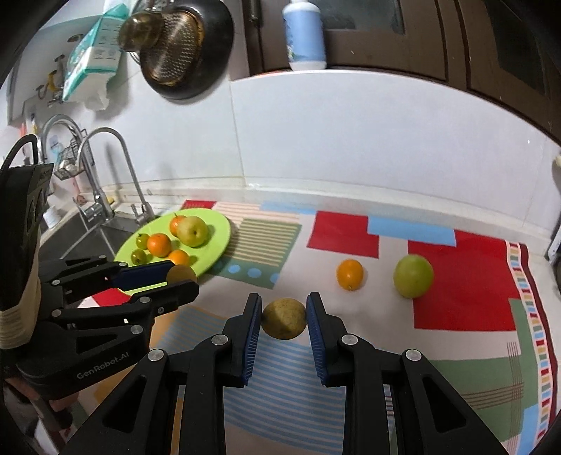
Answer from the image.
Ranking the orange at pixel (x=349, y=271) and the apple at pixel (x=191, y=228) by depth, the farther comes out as the apple.
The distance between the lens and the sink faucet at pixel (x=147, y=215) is 41 cm.
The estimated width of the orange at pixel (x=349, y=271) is 3 cm.
